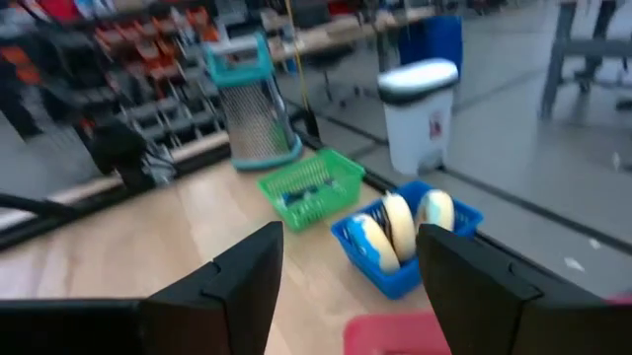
From where the picture was taken, the blue bin seen at (396, 284) is about 337 mm away.
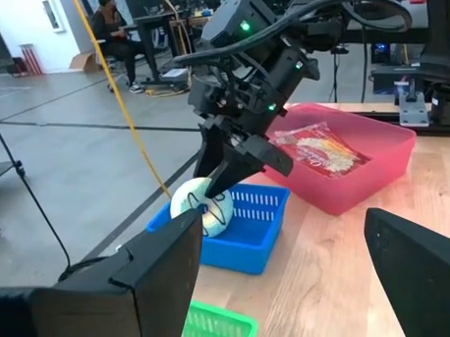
From where the picture was taken, the blue basket seen at (236, 252) is about 342 mm away.
